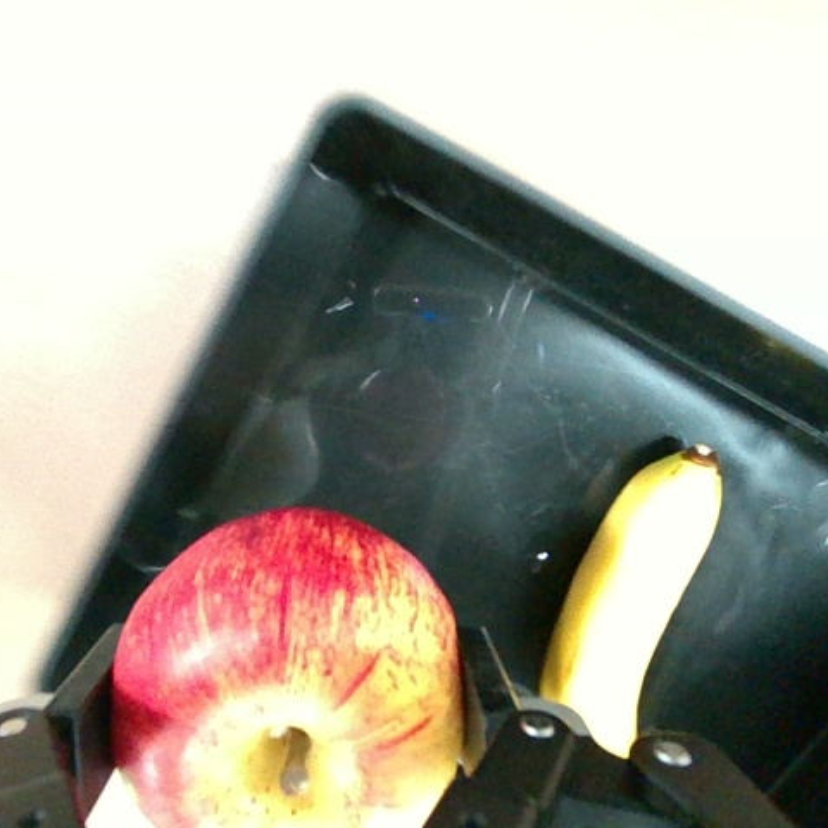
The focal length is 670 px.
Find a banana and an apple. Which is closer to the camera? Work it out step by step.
Banana: pixel (652, 539), depth ≈ 26.4 cm
Apple: pixel (288, 685), depth ≈ 11.3 cm
Compare the depths: 11.3 < 26.4
Closer to the camera: apple
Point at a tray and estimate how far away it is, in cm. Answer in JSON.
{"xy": [442, 361], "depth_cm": 30.2}
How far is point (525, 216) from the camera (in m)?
0.21
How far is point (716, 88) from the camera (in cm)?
26.5
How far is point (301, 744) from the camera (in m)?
0.12
